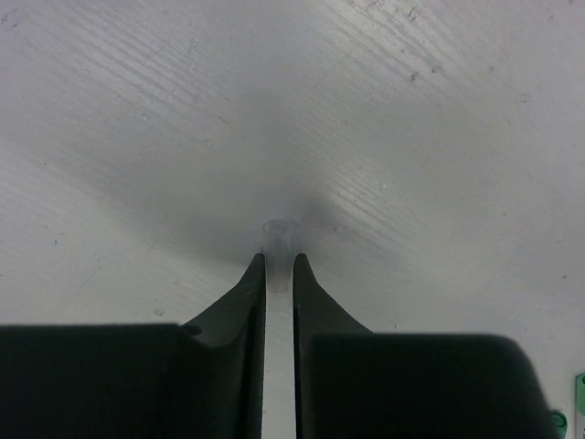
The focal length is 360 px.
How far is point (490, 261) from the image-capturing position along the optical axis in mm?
153

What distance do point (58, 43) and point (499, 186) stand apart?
0.159 metres

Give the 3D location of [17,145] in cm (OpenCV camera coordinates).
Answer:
(-9.9, -2.7, 12.4)

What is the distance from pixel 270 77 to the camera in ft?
0.378

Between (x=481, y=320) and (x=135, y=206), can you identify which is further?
(x=481, y=320)

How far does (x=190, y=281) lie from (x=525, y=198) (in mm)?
141

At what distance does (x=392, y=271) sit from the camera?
0.154 metres

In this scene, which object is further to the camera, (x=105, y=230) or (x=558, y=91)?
(x=105, y=230)

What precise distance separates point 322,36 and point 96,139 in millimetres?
84

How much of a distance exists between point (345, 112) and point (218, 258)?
0.253ft

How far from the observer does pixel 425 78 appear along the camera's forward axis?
11.6cm

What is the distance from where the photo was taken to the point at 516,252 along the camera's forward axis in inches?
5.95

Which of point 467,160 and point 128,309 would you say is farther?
point 128,309

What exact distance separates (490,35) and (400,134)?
0.131 ft

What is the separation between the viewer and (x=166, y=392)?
1.36 inches

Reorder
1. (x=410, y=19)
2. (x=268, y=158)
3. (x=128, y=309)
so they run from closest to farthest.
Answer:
(x=410, y=19) → (x=268, y=158) → (x=128, y=309)

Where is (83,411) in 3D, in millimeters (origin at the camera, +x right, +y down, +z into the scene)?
(-20, 18, 33)

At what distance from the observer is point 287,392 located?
0.192 metres

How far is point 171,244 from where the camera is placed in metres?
0.145

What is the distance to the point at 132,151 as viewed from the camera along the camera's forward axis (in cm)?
12.6

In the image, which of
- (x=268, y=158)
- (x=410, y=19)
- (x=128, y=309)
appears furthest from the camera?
(x=128, y=309)

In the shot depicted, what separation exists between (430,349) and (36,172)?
14.7 centimetres

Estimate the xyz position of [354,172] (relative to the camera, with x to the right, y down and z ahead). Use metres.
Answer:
(0.021, -0.018, 0.132)
